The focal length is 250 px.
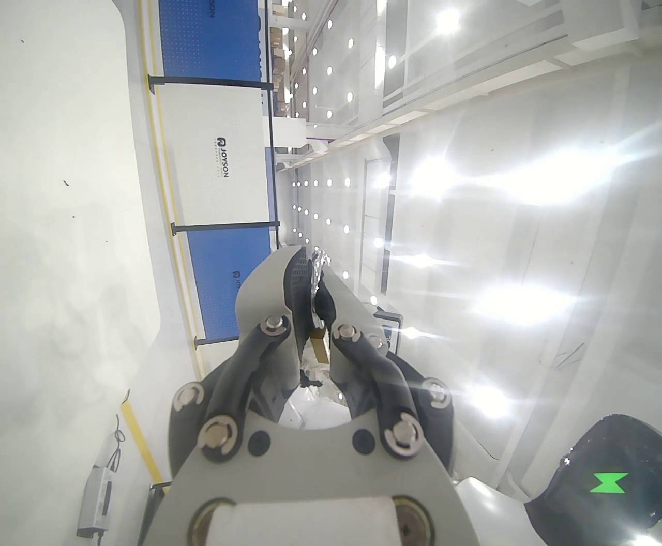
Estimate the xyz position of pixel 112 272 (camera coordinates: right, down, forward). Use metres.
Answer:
(-0.314, -0.001, 0.358)

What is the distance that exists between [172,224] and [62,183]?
2.966m

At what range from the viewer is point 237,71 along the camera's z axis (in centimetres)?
239.2

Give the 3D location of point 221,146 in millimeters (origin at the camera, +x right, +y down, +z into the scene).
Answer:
(-1079, -1366, 2618)

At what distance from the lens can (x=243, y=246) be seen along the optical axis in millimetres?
3095

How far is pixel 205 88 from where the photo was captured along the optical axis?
2386mm

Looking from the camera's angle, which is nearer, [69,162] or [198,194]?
[69,162]

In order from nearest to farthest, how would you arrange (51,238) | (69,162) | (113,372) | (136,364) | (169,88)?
(51,238) → (69,162) → (113,372) → (136,364) → (169,88)

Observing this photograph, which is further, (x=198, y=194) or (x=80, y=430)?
(x=198, y=194)

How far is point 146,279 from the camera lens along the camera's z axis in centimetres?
49.2

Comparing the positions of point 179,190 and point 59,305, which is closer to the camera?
point 59,305

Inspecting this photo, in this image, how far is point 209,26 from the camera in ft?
7.192

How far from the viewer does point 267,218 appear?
3024 millimetres

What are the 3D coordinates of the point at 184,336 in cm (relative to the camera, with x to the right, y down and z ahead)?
(-176.2, 81.4, 313.5)

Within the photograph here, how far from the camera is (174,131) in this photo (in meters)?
2.472

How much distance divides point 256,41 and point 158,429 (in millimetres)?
3728

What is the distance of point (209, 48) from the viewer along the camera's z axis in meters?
2.267

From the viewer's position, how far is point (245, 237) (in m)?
3.061

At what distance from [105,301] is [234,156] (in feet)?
9.102

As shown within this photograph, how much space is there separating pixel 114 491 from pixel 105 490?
0.406 m

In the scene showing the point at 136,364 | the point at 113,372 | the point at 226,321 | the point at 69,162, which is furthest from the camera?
the point at 226,321

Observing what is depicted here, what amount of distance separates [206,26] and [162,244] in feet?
7.241

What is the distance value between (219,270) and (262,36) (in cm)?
257.5
